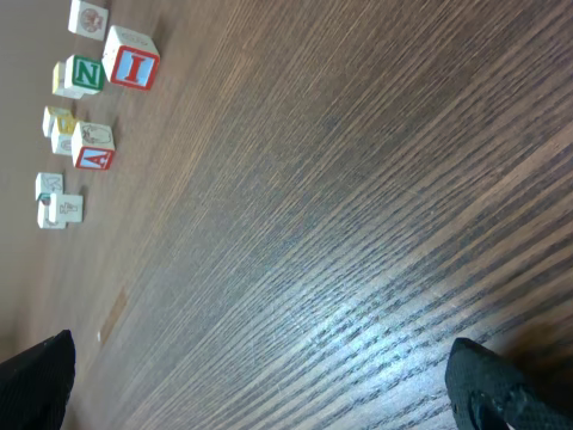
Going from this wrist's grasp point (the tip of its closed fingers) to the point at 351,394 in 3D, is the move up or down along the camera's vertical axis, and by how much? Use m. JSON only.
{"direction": "down", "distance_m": 0.025}

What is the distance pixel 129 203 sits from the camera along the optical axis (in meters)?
0.30

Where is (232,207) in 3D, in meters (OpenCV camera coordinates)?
(-0.027, -0.004, 0.189)

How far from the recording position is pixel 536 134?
0.09 metres

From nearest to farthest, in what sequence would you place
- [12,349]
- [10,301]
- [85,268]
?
[85,268] < [10,301] < [12,349]

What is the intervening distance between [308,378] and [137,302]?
0.18 metres

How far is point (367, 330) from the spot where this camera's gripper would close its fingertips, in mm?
46

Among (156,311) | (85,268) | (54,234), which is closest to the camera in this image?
(156,311)

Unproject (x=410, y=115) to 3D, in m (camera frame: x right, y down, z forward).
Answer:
(0.037, -0.030, 0.119)

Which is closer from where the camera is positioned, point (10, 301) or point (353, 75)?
point (353, 75)

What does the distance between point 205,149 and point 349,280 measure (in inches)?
4.59

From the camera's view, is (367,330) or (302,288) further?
(302,288)

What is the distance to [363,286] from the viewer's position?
5.08 inches

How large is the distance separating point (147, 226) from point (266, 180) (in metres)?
0.14

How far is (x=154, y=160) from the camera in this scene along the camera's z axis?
264mm

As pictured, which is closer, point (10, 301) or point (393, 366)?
point (393, 366)

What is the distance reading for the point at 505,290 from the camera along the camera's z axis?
0.10 meters

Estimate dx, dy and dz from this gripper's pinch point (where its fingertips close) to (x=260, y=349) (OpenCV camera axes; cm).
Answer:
(-0.5, 2.4, 7.4)

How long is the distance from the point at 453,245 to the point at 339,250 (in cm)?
4.0

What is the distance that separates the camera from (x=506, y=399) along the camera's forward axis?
7.5cm

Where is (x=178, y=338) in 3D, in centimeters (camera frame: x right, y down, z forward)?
(-6.5, 7.4, 22.7)

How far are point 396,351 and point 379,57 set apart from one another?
9.3 cm

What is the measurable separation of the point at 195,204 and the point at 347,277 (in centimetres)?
11.4

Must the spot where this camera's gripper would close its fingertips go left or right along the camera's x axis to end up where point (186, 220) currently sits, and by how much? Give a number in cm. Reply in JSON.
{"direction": "left", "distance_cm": 5.2}

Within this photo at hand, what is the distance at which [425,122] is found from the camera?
114mm

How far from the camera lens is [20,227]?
686mm

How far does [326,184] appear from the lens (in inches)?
5.61
